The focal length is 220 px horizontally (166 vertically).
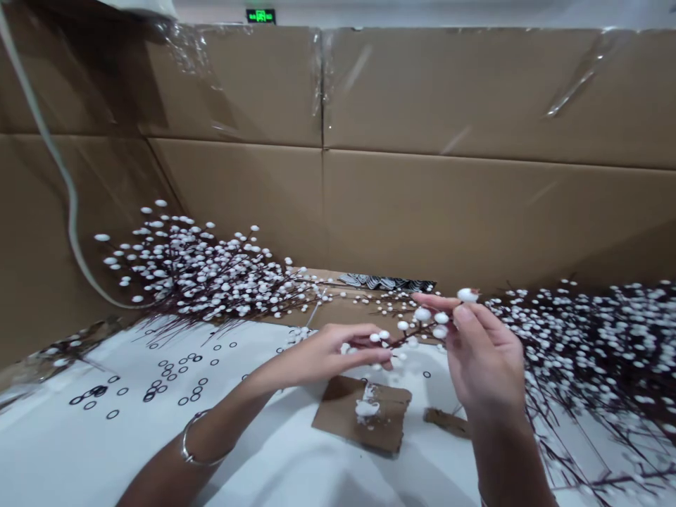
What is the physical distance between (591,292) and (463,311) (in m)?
0.56

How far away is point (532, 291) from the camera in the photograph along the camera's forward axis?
19.95 inches

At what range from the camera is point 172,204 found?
53.8cm

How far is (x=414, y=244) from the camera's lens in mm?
483

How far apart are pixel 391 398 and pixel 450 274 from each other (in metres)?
0.35

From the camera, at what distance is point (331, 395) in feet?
1.19

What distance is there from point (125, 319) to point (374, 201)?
62.5 cm

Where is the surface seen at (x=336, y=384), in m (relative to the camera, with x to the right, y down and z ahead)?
(-0.002, 0.304, 0.381)

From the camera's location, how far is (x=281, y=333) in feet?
1.61

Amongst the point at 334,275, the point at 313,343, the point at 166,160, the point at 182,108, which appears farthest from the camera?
the point at 334,275

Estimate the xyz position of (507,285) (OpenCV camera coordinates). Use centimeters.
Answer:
(40.1, 10.0, 49.0)

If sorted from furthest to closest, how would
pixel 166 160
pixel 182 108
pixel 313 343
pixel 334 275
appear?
pixel 334 275
pixel 166 160
pixel 182 108
pixel 313 343

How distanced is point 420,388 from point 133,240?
66.5cm

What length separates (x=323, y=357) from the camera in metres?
0.21

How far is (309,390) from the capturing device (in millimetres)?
373

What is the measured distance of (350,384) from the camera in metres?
0.38

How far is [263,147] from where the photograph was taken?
42.1cm

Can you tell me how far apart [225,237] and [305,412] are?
1.702ft

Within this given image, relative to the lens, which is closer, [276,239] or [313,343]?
[313,343]

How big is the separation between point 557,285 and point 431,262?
311mm

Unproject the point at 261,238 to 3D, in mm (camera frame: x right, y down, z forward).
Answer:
(-184, -49, 559)

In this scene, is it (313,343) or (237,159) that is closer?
(313,343)
